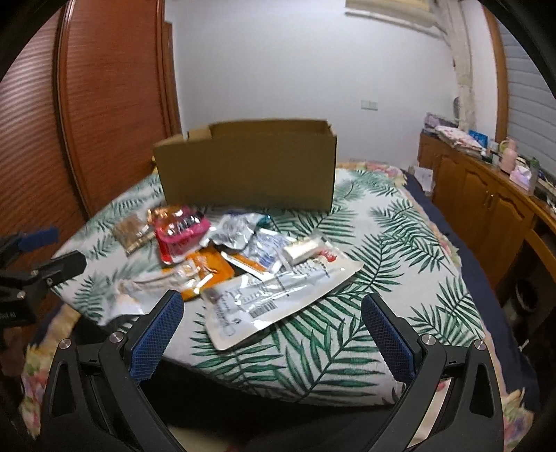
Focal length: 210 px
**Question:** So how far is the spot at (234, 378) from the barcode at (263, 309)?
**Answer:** 2.7in

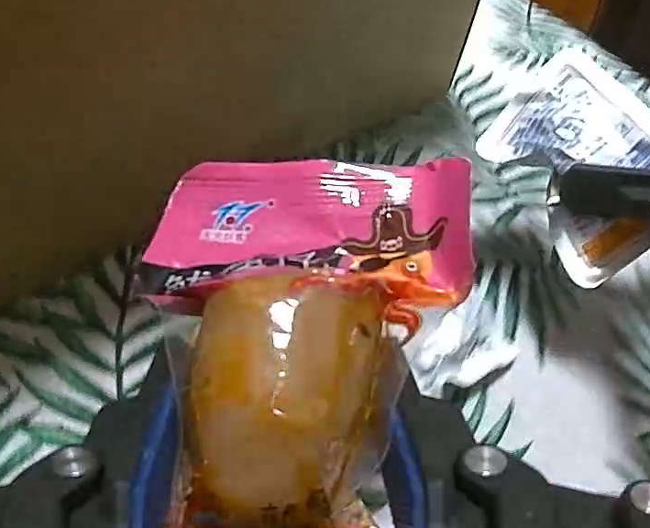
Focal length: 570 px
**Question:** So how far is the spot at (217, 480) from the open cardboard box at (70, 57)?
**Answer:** 4.4in

